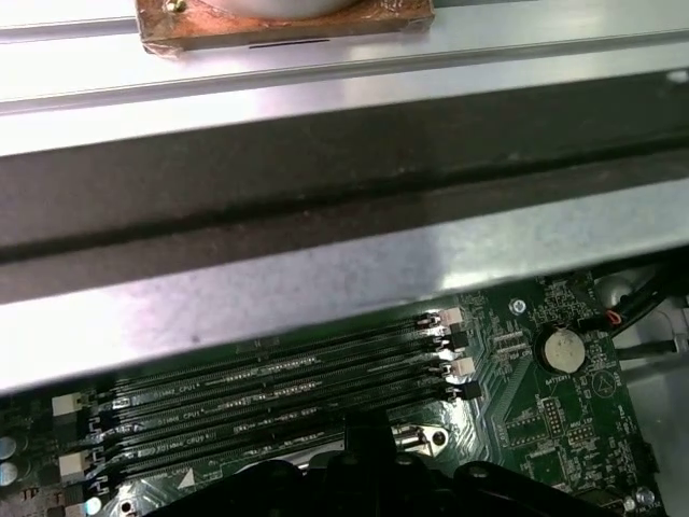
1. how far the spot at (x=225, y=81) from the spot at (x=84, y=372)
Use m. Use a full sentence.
The spot at (x=225, y=81) and the spot at (x=84, y=372) are 0.219 metres apart.
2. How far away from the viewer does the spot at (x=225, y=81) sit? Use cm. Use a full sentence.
Looking through the camera, the spot at (x=225, y=81) is about 22.2 centimetres away.
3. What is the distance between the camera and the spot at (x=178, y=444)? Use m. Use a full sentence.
The spot at (x=178, y=444) has a depth from the camera of 0.166 metres.
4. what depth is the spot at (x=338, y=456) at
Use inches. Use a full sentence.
The spot at (x=338, y=456) lies at roughly 4.3 inches from the camera.
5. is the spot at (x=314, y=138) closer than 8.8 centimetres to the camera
yes
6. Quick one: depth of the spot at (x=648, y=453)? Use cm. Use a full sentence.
The camera sees the spot at (x=648, y=453) at a depth of 19.1 centimetres.
